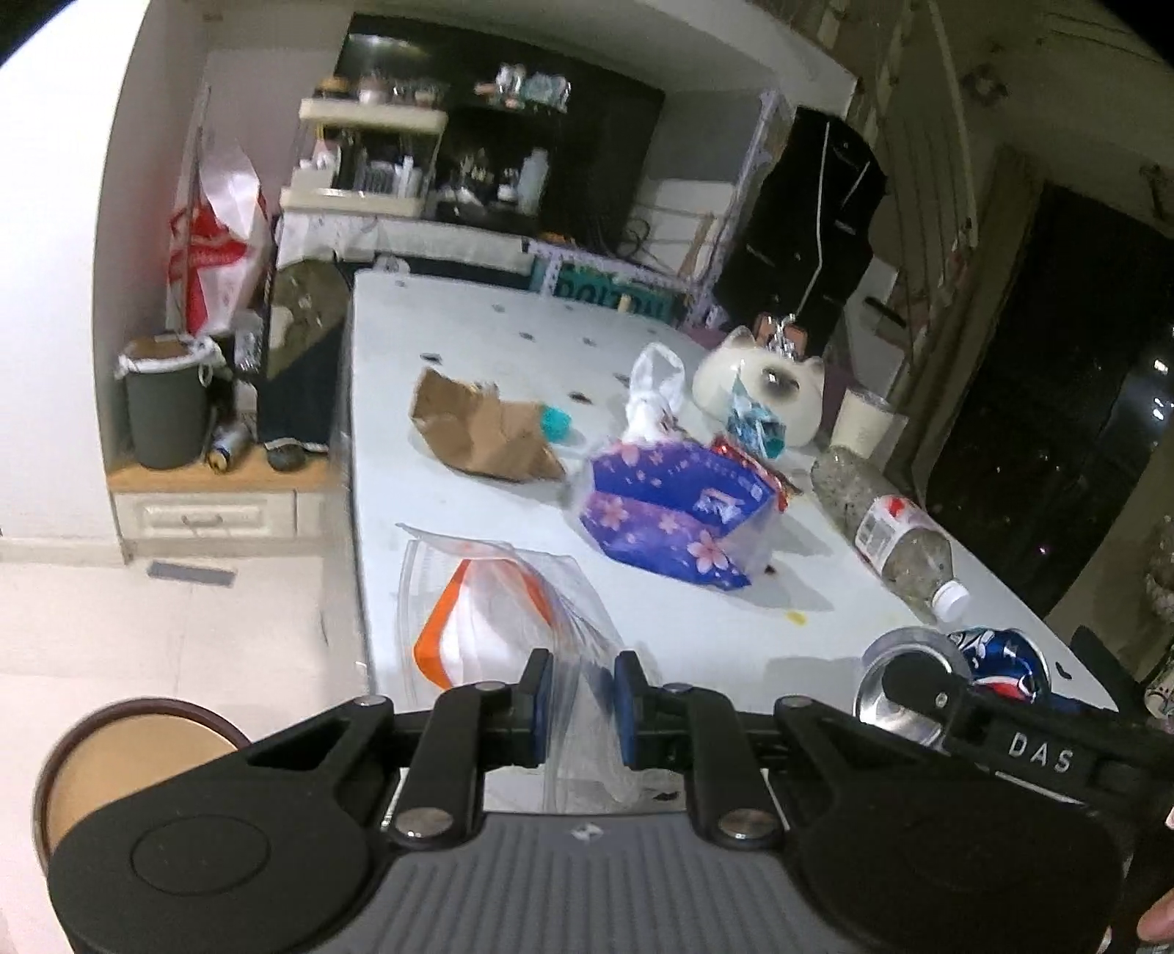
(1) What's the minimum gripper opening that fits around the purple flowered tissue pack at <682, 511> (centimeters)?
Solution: It measures about 10.8 cm.
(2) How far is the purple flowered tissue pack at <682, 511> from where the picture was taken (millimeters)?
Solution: About 322 mm from the camera.
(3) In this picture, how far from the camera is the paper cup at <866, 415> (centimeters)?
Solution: Roughly 62.8 cm.
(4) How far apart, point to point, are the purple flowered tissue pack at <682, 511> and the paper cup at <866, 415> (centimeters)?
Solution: That's roughly 45.3 cm.
